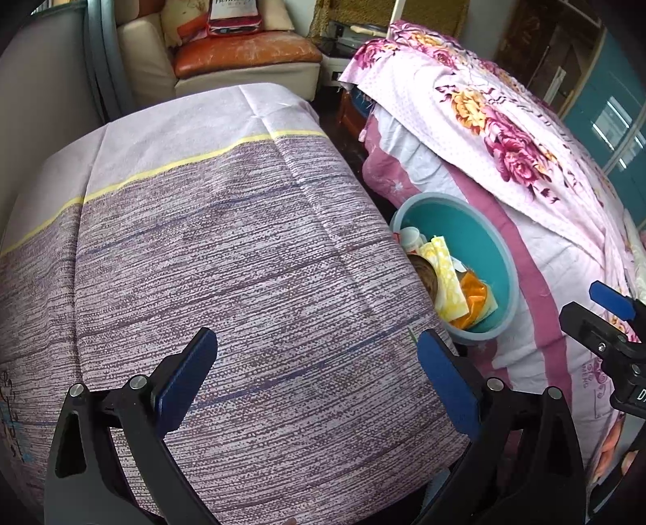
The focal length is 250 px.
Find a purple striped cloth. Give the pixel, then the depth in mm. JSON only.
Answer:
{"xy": [225, 258], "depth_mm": 195}

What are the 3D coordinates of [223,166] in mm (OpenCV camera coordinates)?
(-106, -103, 237)

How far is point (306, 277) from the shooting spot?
7.80 inches

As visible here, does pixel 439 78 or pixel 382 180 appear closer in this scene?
pixel 439 78

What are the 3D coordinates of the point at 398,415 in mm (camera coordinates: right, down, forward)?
(57, 114, 156)

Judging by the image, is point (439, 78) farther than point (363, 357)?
Yes

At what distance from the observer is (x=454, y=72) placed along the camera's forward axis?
1.459 ft

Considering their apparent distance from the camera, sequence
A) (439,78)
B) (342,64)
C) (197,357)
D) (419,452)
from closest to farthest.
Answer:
1. (197,357)
2. (419,452)
3. (439,78)
4. (342,64)

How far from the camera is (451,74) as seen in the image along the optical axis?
1.421ft

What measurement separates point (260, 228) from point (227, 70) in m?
0.96

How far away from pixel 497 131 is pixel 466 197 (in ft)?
0.52

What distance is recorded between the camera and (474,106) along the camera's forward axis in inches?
14.08

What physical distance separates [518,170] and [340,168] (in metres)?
0.31

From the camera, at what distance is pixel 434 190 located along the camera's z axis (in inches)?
21.07

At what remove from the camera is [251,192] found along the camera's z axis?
23.2 centimetres

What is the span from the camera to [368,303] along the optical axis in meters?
0.20

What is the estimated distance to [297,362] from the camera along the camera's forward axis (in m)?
0.17

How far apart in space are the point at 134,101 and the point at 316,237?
1.04 meters
